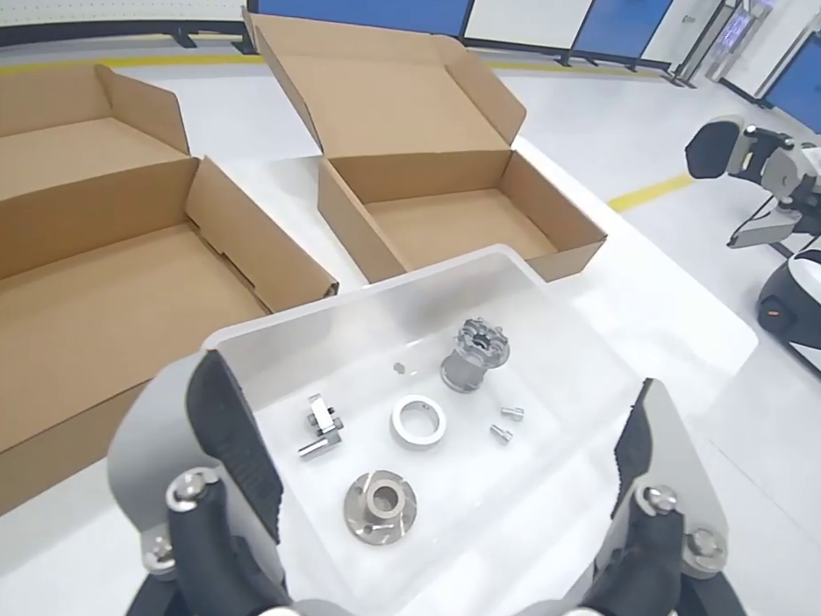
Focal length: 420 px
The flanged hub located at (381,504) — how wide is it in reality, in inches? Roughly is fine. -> 2
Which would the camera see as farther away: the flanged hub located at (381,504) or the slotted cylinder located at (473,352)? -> slotted cylinder
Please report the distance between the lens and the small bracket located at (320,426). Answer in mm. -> 340
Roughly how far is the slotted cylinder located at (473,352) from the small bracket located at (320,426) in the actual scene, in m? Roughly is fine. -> 0.15
